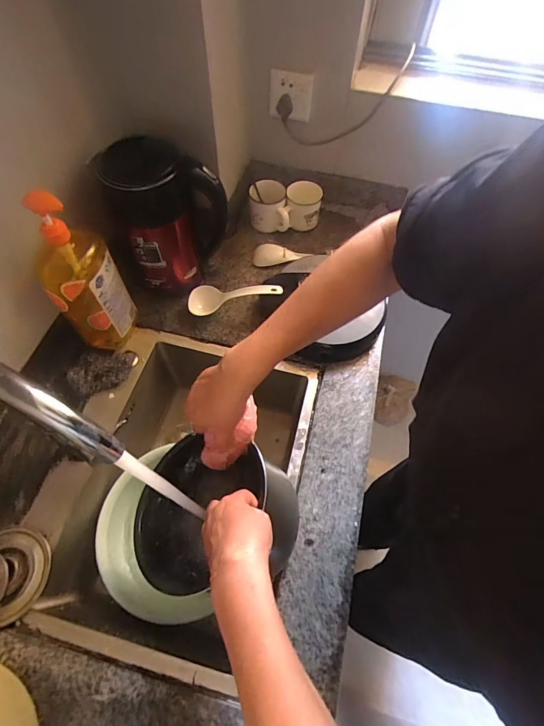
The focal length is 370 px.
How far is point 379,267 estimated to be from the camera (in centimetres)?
39.0

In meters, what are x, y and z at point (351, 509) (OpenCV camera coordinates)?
(0.125, 0.230, 0.578)

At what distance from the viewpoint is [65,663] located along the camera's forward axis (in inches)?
18.77

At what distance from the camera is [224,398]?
0.427 m

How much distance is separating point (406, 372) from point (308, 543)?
44.66 inches

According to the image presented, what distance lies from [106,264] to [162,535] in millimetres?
427

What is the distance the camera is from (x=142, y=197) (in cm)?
65.3

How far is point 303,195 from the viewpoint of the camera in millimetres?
827

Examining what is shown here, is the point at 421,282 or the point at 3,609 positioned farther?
the point at 3,609

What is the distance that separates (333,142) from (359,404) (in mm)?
573

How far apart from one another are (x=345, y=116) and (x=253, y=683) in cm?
89.0

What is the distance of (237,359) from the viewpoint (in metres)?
0.412

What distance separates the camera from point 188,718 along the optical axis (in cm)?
45.2

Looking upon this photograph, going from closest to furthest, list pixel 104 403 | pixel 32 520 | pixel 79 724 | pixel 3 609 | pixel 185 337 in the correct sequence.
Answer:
pixel 79 724, pixel 3 609, pixel 32 520, pixel 104 403, pixel 185 337

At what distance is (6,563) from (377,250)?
0.641 meters

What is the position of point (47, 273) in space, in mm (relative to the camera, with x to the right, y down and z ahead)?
(-345, -137, 564)

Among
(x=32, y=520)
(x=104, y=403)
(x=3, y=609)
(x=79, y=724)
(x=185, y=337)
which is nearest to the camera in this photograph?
(x=79, y=724)

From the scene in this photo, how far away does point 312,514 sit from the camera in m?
0.571

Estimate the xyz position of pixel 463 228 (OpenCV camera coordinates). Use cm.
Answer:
(15.4, -10.8, 29.6)

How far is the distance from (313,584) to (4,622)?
0.422 meters

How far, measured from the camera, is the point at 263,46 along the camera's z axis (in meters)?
0.713

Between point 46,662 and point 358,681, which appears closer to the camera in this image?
point 46,662

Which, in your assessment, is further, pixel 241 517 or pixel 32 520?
pixel 32 520
